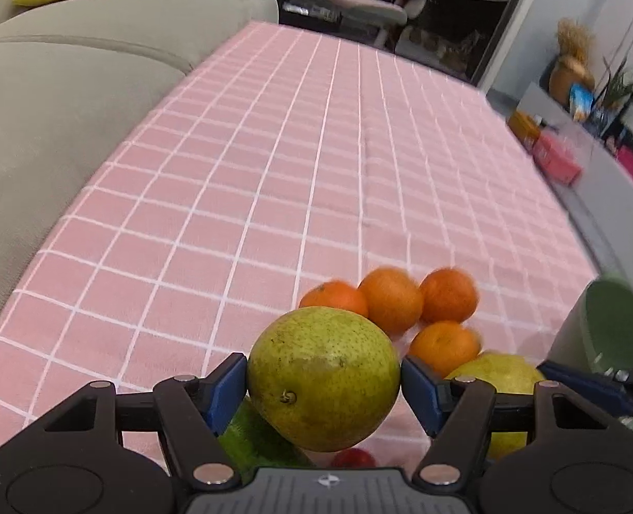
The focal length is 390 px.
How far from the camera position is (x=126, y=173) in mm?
321

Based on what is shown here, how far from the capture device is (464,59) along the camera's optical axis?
2927 millimetres

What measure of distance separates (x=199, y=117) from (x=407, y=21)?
2008 mm

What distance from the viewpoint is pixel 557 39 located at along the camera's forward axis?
198.8cm

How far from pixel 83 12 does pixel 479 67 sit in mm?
2875

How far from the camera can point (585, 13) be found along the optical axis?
190.5cm

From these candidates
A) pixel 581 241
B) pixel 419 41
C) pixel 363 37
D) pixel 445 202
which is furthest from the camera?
pixel 419 41

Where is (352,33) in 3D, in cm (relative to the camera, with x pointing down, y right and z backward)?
(-148.3, 22.8, -225.0)

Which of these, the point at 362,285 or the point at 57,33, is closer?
the point at 362,285

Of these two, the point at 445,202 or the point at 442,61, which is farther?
the point at 442,61

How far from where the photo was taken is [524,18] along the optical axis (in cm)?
211.3

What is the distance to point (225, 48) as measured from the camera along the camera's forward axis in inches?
24.47

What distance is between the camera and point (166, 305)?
0.242 m

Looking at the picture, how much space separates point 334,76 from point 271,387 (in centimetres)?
62.5

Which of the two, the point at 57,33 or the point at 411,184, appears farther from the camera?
the point at 57,33

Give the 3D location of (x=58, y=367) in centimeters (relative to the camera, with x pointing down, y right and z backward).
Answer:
(6.5, -15.7, -18.9)

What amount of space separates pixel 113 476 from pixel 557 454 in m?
0.080

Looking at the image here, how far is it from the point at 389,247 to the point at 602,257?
5.227ft

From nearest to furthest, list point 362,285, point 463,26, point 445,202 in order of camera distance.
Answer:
point 362,285
point 445,202
point 463,26

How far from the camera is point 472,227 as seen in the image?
409 millimetres

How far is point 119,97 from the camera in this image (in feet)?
1.424

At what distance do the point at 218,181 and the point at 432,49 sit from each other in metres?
3.728

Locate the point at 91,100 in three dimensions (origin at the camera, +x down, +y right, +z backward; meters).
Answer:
(-0.202, -0.289, -0.406)
